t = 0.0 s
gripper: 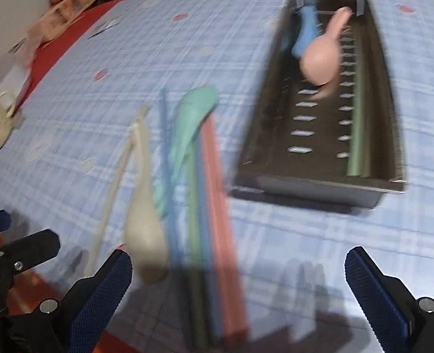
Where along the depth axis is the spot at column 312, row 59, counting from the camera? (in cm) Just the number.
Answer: 20.3
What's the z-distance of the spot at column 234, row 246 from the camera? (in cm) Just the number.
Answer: 16.5
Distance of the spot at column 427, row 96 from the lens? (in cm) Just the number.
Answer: 17.6
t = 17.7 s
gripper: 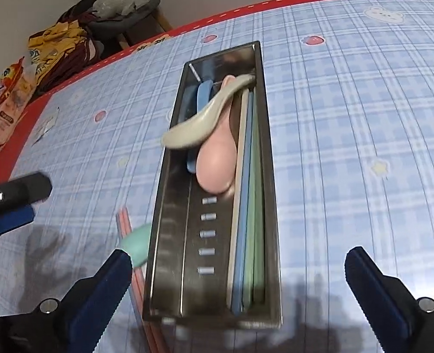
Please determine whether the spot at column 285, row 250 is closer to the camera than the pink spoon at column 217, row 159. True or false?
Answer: True.
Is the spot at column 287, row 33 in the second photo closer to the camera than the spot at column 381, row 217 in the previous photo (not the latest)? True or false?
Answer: False.
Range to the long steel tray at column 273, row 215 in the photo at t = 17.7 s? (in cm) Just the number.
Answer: 16.5
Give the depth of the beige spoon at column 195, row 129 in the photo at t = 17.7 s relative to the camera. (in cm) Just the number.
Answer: 23.6
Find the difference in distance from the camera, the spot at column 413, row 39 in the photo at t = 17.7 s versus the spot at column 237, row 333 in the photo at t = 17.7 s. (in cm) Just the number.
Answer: 7.0
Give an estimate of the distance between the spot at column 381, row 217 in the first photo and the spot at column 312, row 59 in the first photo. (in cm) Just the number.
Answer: 14.2
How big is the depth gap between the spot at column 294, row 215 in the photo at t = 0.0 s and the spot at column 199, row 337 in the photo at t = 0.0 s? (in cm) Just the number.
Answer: 2.4
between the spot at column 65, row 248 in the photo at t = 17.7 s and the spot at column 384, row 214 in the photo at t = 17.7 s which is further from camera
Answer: spot at column 65, row 248 in the photo at t = 17.7 s
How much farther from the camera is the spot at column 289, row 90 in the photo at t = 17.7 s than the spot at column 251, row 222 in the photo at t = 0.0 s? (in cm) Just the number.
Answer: 9.7
